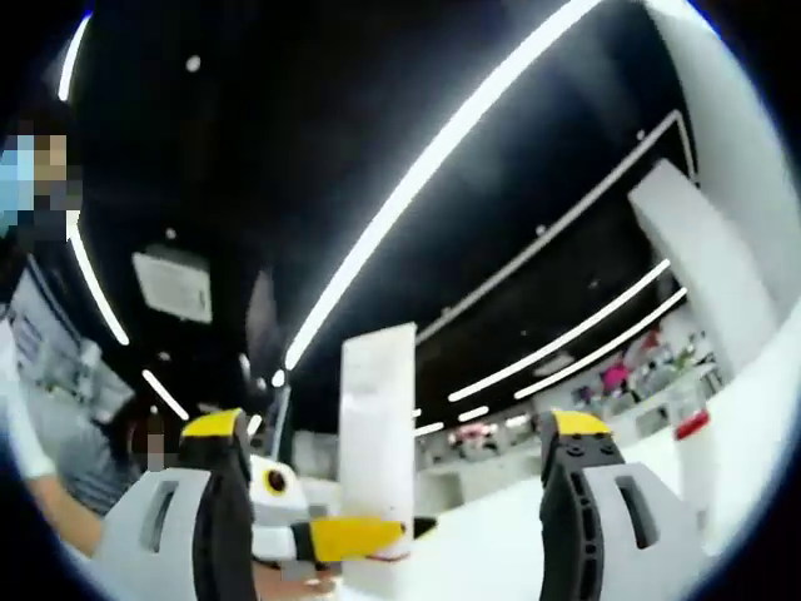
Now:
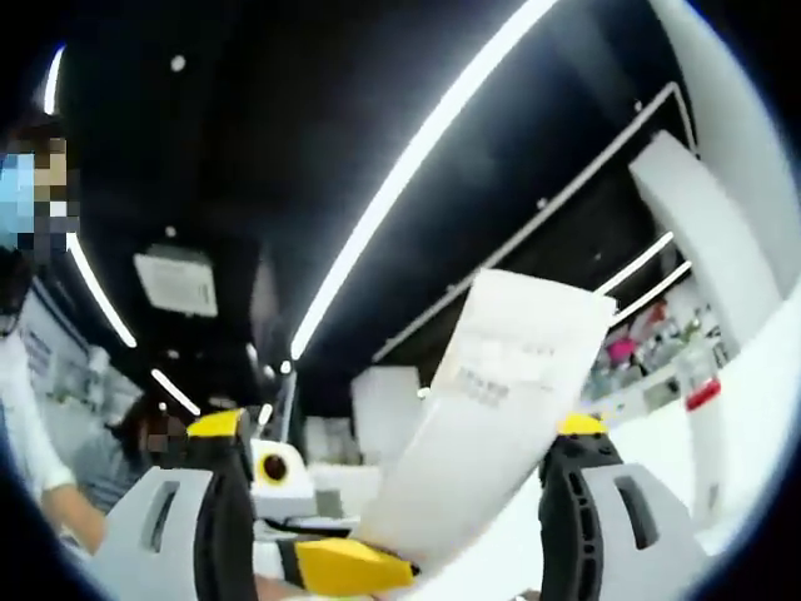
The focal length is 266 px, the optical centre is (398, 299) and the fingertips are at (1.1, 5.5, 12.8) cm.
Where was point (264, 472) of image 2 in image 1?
[268, 483]
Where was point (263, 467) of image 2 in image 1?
[266, 478]
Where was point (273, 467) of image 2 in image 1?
[276, 480]
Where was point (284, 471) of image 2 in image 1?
[284, 483]
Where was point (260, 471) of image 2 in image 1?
[264, 480]
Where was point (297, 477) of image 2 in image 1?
[293, 490]
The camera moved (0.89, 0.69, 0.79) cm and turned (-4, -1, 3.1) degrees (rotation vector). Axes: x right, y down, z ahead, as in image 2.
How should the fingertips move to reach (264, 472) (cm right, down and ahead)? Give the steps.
Match in image 1: (268, 483)
Lens distortion: noticeable, but triangulation still works here
With the camera's turn undone = (268, 483) rotated by (4, 1, -3.1) degrees = (288, 462)
Shift in x = 288 - 264 = 24 px
Pixels from centre = 288 - 398 = -110 px
Depth = (focal length * move right - pixels from centre * move ahead) / shift = (266 * 0.89 - (-110) * 0.79) / 24 = (236.74 - (-86.9)) / 24 = 323.64 / 24 = 13.5 cm
Right of the camera ~ -9.0 cm
Down from the camera ~ 11.8 cm
From the fingertips = (right, down, depth) - fingertips = (-9.0, 11.8, 13.5) - (1.1, 5.5, 12.8) = (-10.1, 6.3, 0.7) cm
If I closed now, would that point be between the fingertips? no
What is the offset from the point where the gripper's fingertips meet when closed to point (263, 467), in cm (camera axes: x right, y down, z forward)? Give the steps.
Match in image 1: (266, 478)
Lens distortion: too large to triangulate
Depth by eye ~ 14.2 cm
Right of the camera ~ -9.5 cm
Down from the camera ~ 11.9 cm
From the fingertips = (right, down, depth) - fingertips = (-9.5, 11.9, 14.2) - (1.1, 5.5, 12.8) = (-10.6, 6.4, 1.4) cm
If I closed now, would that point be between the fingertips? no
